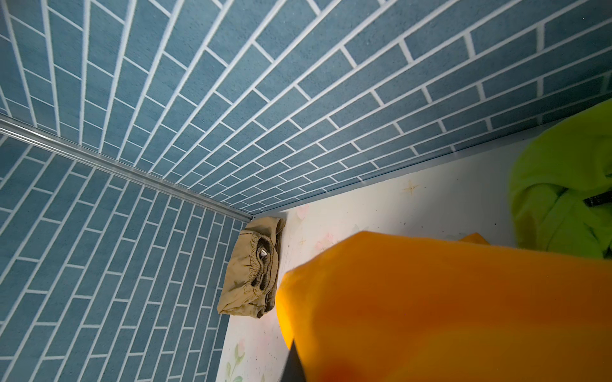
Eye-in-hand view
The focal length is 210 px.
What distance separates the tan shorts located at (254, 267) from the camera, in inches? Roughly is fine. Its depth is about 27 in.
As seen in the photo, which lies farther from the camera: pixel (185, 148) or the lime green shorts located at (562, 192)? That's pixel (185, 148).
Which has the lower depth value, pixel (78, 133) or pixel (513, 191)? Pixel (513, 191), by the look of it.
